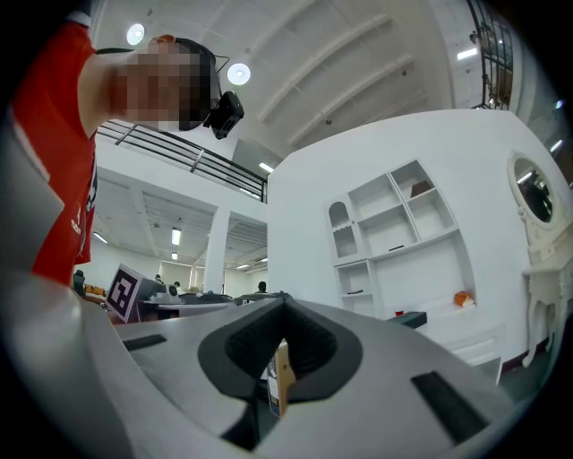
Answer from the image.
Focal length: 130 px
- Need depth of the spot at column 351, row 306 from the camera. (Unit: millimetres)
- 1006 millimetres
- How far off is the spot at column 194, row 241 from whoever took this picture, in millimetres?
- 3157 millimetres
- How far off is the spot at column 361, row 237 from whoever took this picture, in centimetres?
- 95.3 centimetres
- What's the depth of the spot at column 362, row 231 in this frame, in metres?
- 1.014 metres
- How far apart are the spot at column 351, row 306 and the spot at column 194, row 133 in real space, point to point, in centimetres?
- 393.0 centimetres
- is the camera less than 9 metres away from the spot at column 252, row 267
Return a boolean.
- true
